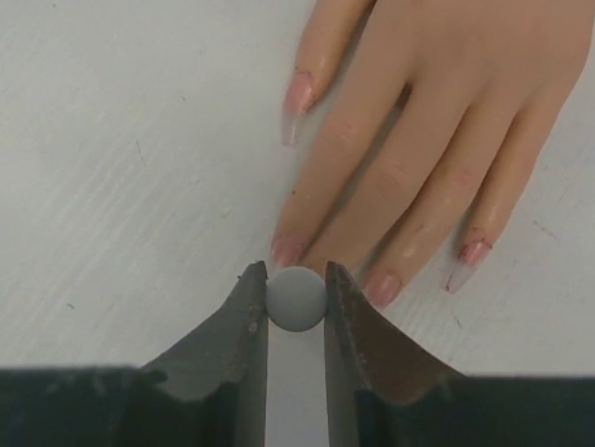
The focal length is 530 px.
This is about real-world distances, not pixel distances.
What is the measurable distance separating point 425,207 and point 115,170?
4.19 inches

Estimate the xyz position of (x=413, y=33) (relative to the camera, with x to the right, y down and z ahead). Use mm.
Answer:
(34, -56, 153)

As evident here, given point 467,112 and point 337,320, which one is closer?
point 337,320

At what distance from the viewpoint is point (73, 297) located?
17.9 centimetres

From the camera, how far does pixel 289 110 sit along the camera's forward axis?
0.593ft

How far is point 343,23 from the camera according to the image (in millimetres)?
170

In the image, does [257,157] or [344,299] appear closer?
[344,299]

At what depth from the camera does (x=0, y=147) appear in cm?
18.7

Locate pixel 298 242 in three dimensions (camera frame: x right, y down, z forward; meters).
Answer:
(0.000, 0.006, 0.170)

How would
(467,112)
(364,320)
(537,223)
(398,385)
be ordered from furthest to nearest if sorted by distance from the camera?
(537,223), (467,112), (364,320), (398,385)

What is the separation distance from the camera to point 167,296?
17.8cm

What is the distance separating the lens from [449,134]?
0.156m

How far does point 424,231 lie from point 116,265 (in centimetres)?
10.3

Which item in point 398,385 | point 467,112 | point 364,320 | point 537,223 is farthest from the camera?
point 537,223

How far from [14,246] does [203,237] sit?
0.066 metres

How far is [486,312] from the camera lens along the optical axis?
174 mm

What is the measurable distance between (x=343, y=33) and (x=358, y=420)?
14.2cm

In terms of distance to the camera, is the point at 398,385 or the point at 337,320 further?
the point at 337,320

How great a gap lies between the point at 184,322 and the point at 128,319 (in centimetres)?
1.9

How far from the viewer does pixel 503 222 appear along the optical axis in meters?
0.166

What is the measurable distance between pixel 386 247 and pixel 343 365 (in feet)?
0.295

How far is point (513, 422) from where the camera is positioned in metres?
0.033

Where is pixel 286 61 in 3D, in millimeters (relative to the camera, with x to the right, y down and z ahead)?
(-4, -58, 188)
